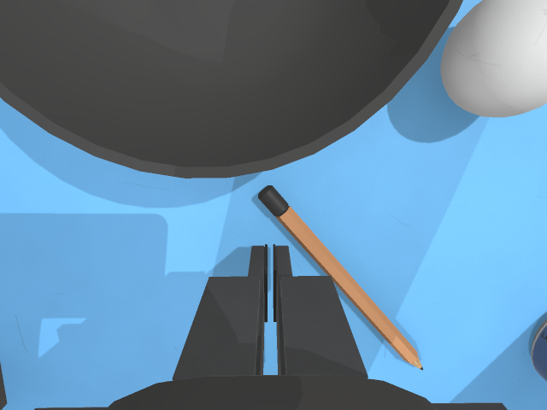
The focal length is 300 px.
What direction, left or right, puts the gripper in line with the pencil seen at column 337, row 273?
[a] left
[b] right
b
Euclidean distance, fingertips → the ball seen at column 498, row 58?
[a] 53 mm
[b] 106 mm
b
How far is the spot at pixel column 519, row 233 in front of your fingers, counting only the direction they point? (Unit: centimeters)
1.4 cm
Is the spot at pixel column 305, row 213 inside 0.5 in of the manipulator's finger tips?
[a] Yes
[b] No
b
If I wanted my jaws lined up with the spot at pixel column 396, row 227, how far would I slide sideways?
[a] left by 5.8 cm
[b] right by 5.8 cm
b
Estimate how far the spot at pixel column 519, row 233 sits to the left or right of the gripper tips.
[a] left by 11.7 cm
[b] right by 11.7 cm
b
